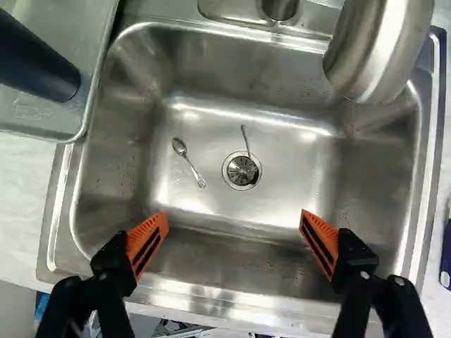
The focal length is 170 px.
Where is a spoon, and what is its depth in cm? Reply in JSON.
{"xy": [189, 162], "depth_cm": 47.7}
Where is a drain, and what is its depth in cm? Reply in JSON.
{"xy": [241, 171], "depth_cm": 48.3}
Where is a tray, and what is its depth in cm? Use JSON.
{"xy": [49, 116], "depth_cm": 26.6}
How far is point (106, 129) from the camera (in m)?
0.31
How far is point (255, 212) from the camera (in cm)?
47.5
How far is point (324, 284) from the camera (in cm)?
31.6
